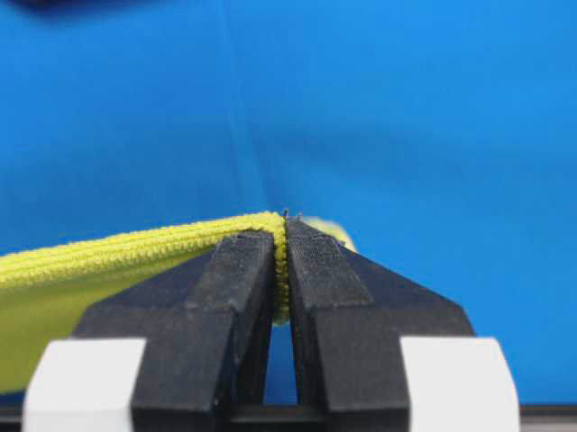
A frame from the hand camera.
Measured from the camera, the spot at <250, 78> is 22.4 centimeters away.
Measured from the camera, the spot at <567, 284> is 18.2 centimeters away.
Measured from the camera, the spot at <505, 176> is 19.6 centimeters away.
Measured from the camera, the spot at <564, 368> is 17.3 centimeters away.
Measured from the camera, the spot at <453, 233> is 19.2 centimeters away.
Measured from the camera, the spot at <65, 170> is 22.4 centimeters away.
